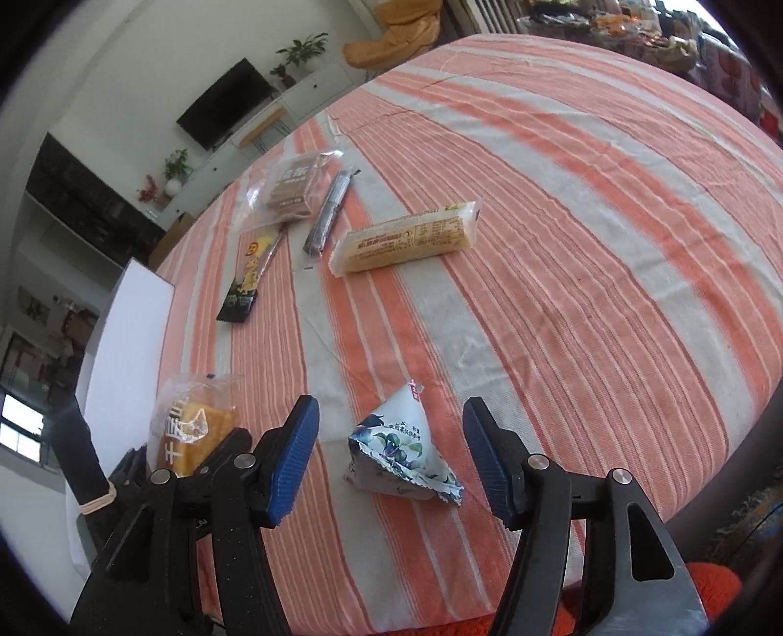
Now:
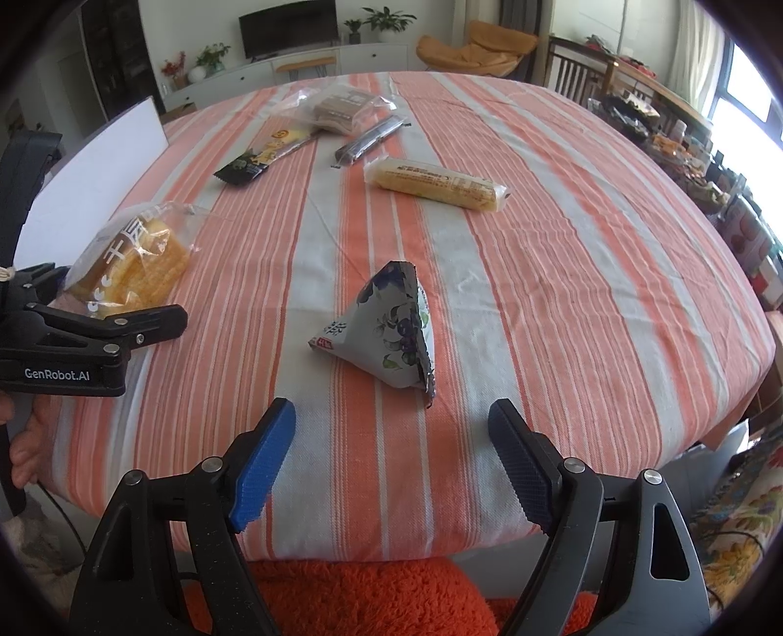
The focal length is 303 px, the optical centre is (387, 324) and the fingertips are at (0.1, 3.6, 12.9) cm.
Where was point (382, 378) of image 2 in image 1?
[407, 497]
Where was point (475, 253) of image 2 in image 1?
[467, 310]
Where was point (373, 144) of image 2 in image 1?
[331, 219]
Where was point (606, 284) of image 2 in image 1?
[623, 267]
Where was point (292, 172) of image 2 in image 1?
[278, 286]
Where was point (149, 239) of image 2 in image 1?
[190, 428]
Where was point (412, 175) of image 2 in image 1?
[373, 249]
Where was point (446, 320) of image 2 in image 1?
[456, 409]
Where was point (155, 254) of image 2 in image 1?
[201, 435]
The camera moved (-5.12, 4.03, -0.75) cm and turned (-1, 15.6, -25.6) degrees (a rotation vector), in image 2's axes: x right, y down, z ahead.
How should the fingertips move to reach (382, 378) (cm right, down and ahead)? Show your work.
Same point in image 1: (407, 497)
Lens distortion: significant, but it mostly cancels in the depth
Corrected for the turn = (407, 497) rotated by (1, -15.6, 25.6) degrees = (246, 472)
Disparity in x = 246 - 382 = -136 px
Pixels from centre = 246 - 387 = -141 px
Depth = (focal length × move right - pixels from centre × move ahead) / disparity = (303 × (-5.12) - (-141) × (-0.75)) / (-136) = (-1551.36 - 105.75) / (-136) = -1657.11 / (-136) = 12.2 cm
Right of the camera = (x - centre x) × depth / focal length = (382 - 387) × 12.2 / 303 = -0.2 cm
Down from the camera = (y - centre y) × depth / focal length = (378 - 324) × 12.2 / 303 = 2.2 cm
From the fingertips = (right, down, depth) - fingertips = (-0.2, 2.2, 12.2) - (0.1, 3.6, 12.9) = (-0.3, -1.4, -0.7) cm
Between the fingers? maybe
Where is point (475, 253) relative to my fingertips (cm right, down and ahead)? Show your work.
Same point in image 1: (467, 310)
Lens distortion: small
Corrected for the turn = (467, 310) rotated by (1, -15.6, 25.6) degrees = (385, 322)
Disparity in x = 385 - 475 = -90 px
Pixels from centre = 385 - 387 = -2 px
Depth = (focal length × move right - pixels from centre × move ahead) / disparity = (303 × (-5.12) - (-2) × (-0.75)) / (-90) = (-1551.36 - 1.5) / (-90) = -1552.86 / (-90) = 17.3 cm
Right of the camera ≈ 5.3 cm
Down from the camera ≈ -4.2 cm
From the fingertips = (right, down, depth) - fingertips = (5.3, -4.2, 17.3) - (0.1, 3.6, 12.9) = (5.2, -7.8, 4.4) cm
Between the fingers? no
